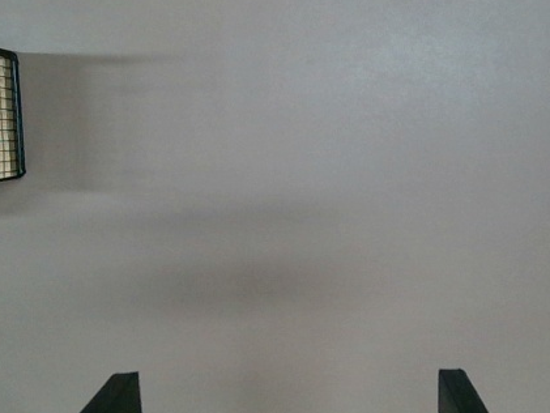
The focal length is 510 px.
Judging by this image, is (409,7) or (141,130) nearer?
(409,7)

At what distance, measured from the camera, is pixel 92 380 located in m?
0.730

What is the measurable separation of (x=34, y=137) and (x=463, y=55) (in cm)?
55.4

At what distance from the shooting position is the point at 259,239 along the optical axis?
0.665 metres

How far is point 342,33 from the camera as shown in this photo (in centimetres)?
60.7

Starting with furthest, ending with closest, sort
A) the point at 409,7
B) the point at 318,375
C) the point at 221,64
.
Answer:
the point at 318,375
the point at 221,64
the point at 409,7

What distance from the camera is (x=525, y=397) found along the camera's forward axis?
654 mm

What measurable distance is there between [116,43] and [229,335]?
15.87 inches

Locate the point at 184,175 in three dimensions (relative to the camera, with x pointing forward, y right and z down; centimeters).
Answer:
(66.3, -11.4, -4.0)

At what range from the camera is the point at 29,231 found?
704 mm

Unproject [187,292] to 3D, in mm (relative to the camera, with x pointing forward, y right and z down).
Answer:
(690, -115, 114)

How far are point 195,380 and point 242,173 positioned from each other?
0.968ft

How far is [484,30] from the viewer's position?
584mm

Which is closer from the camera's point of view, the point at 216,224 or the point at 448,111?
the point at 448,111

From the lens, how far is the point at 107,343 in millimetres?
717

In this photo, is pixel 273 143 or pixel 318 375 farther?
pixel 318 375

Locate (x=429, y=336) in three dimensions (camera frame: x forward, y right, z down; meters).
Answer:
(0.657, 0.204, 0.172)

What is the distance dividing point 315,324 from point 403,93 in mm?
321

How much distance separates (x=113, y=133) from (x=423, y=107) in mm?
396

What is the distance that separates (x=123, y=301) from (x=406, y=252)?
384 mm

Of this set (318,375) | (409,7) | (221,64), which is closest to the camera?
(409,7)

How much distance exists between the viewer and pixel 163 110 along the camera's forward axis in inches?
25.68

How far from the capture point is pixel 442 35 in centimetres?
59.2
